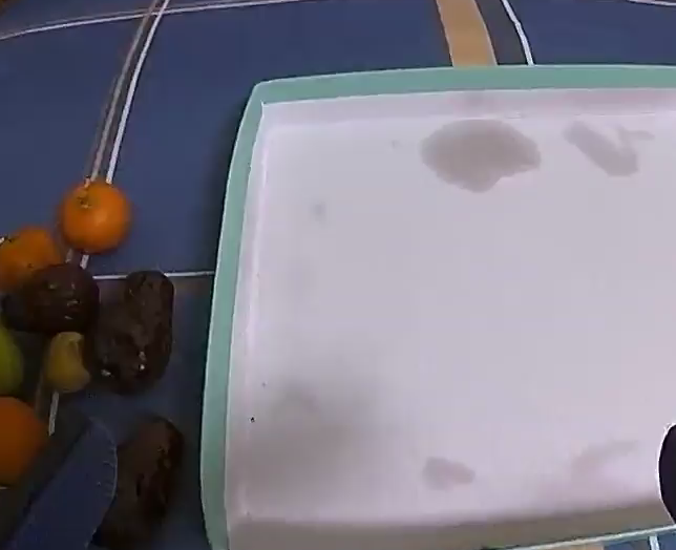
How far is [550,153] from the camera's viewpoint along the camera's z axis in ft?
1.02

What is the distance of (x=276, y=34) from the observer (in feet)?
1.27

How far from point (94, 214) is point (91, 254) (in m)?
0.03

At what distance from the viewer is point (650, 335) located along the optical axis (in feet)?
0.81

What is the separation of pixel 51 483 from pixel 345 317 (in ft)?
0.62

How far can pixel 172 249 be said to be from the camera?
11.76 inches

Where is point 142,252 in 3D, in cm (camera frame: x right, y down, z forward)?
(-9.4, -1.0, 29.9)

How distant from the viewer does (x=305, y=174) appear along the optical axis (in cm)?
31.4

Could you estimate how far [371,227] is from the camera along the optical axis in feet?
0.96

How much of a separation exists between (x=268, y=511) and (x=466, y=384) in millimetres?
90

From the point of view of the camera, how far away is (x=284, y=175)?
315 millimetres

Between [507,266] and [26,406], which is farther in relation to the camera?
[507,266]

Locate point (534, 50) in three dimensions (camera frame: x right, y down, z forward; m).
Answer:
(0.115, -0.132, 0.351)

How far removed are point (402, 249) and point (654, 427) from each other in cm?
13.2

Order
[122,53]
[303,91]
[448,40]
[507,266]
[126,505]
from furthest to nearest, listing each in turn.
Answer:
[122,53]
[448,40]
[303,91]
[507,266]
[126,505]

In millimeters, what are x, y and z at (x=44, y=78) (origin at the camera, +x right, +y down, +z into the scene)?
(-200, -129, 389)

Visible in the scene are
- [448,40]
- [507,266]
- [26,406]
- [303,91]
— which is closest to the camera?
[26,406]

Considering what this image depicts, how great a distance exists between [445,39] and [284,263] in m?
0.18

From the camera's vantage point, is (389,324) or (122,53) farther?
(122,53)

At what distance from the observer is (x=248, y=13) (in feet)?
1.33

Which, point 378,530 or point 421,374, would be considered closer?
point 378,530

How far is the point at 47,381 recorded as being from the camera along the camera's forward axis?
0.832 ft

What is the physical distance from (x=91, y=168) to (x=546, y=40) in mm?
276
